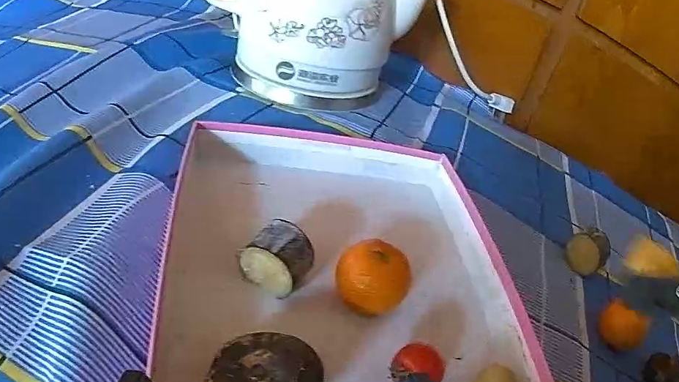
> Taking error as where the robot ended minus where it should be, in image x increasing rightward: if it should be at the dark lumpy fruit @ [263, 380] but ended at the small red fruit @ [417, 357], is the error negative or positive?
Positive.
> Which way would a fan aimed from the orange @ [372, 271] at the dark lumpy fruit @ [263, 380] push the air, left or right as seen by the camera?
Left.
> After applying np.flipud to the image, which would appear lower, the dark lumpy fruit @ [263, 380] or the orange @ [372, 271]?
The orange.
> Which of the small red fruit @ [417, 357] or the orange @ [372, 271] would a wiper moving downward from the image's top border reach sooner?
The orange.
